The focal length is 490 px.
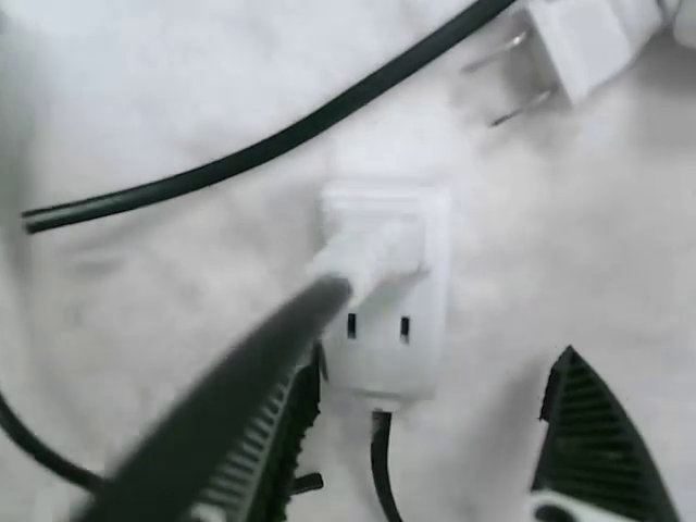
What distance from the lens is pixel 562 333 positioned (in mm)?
128

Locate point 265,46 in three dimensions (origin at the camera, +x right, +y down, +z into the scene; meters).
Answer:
(-0.020, -0.051, 0.116)

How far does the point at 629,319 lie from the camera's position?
0.13m

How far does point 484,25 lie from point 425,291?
0.06m

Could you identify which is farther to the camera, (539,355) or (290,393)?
(539,355)

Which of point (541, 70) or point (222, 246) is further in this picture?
point (222, 246)

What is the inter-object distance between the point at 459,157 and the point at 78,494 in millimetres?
153

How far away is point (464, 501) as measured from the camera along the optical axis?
5.72 inches

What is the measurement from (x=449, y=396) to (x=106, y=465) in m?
0.11

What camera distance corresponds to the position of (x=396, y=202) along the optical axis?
10.6cm

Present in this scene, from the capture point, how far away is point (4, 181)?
129 mm

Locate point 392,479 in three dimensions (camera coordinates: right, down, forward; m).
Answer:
(0.013, 0.064, 0.145)

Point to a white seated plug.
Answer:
(364, 255)

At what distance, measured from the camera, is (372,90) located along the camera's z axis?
0.11 metres

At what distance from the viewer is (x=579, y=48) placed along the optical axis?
100mm

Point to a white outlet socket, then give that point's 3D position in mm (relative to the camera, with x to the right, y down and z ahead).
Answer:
(393, 315), at (10, 13, 113)

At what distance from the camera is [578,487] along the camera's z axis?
3.35 inches

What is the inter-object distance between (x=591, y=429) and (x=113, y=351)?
122 millimetres
